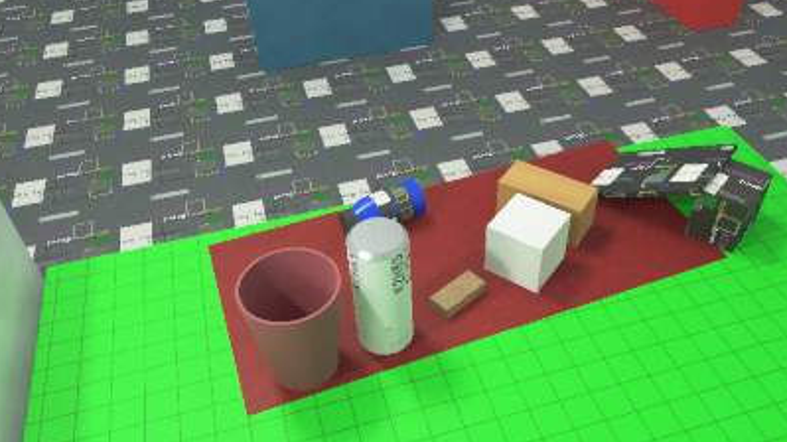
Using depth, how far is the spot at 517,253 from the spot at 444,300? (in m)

0.09 m

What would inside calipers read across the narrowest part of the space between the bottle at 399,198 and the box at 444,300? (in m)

0.10 m

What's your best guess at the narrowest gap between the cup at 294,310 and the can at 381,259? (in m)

0.01 m

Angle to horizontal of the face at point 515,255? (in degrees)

90 deg

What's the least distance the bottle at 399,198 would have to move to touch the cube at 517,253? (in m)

0.10 m

